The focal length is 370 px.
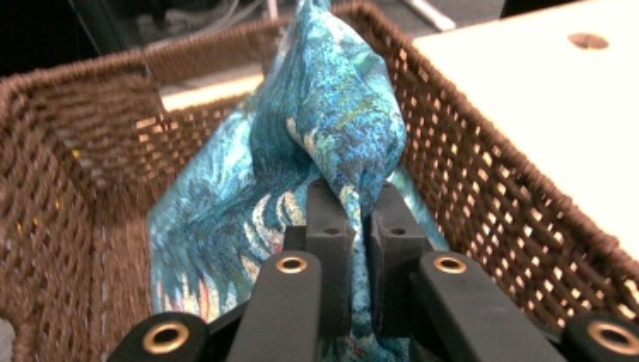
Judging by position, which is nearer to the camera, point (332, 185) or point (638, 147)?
point (332, 185)

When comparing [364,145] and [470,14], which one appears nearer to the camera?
[364,145]

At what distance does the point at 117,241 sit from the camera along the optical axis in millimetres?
284

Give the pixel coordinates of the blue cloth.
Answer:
(327,127)

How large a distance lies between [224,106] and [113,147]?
91 millimetres

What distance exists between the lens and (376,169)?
3.60 inches

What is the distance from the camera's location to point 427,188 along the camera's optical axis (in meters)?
0.270

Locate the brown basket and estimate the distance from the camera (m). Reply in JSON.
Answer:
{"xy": [53, 168], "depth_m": 0.247}

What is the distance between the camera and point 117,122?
27.4cm

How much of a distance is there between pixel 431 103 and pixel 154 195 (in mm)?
232

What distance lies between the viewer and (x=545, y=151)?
348 millimetres

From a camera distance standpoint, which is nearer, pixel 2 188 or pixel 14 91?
pixel 2 188

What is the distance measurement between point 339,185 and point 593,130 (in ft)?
1.250

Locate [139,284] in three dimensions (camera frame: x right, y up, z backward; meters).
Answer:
(-0.129, -0.074, -0.260)

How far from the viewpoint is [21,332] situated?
181 millimetres

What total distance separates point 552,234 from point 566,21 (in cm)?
46.8

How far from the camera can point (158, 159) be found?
1.010 ft

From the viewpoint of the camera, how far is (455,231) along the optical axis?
250 mm

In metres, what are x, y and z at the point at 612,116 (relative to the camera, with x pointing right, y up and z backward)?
(0.295, 0.064, -0.376)
